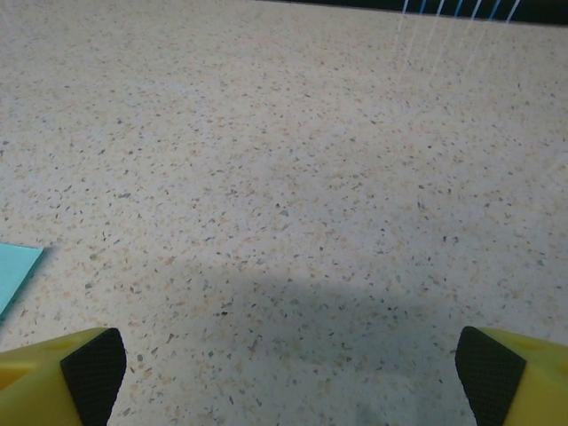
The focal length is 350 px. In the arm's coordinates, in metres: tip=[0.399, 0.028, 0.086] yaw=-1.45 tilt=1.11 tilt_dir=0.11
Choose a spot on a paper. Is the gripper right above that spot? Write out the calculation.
Paper: at (15, 271)
Going straight down, the gripper lands at: (287, 396)
Error right in the picture ≈ -0.147 m
Error up in the picture ≈ 0.060 m
Picture right, in the arm's axes = (cos(yaw), sin(yaw)) = (cos(-1.45), sin(-1.45)) = (0.121, -0.993)
Picture up, in the arm's axes = (-sin(yaw), cos(yaw)) = (0.993, 0.121)
Move = error right × picture right + error up × picture up = -0.147 × (0.121, -0.993) + 0.060 × (0.993, 0.121) = (0.042, 0.153) m
Goal = tip + move = (0.399, 0.028) + (0.042, 0.153) = (0.441, 0.181) m
Length of the move = √(0.042² + 0.153²) = 0.159 m
Lined up (within 0.02 m)? 0.159 ≥ 0.02, so no
